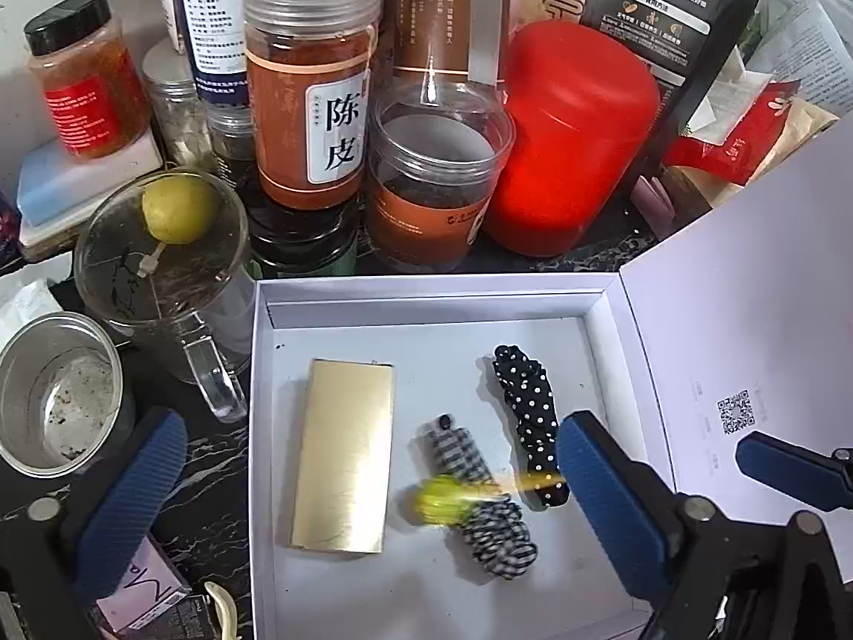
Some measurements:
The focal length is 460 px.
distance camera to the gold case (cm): 21.1
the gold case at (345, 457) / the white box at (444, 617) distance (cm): 11.4
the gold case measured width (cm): 4.4
